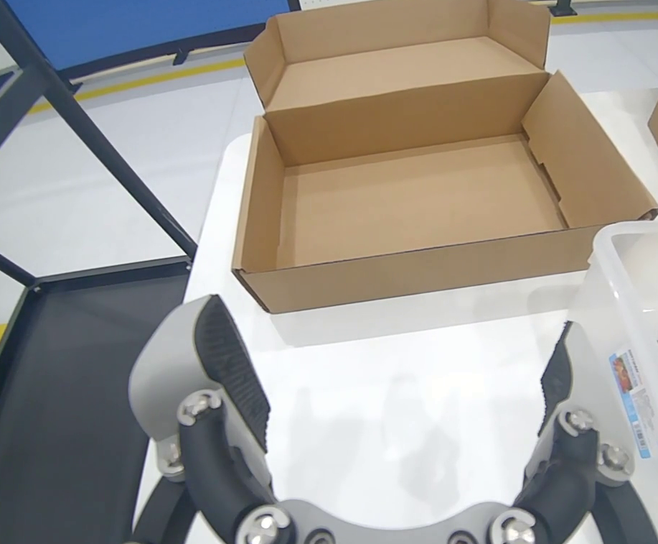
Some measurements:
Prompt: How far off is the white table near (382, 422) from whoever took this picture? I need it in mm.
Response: Along the camera's viewing axis, the white table near (382, 422) is 246 mm out.

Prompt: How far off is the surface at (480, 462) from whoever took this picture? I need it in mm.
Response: Along the camera's viewing axis, the surface at (480, 462) is 215 mm out.

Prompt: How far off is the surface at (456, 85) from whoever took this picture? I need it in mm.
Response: Along the camera's viewing axis, the surface at (456, 85) is 360 mm out.

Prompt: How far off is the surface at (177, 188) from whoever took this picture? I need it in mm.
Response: Along the camera's viewing axis, the surface at (177, 188) is 1329 mm out.

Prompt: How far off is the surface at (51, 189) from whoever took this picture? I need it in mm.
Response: Along the camera's viewing axis, the surface at (51, 189) is 1503 mm out.

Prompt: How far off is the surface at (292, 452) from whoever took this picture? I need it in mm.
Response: Along the camera's viewing axis, the surface at (292, 452) is 248 mm out.

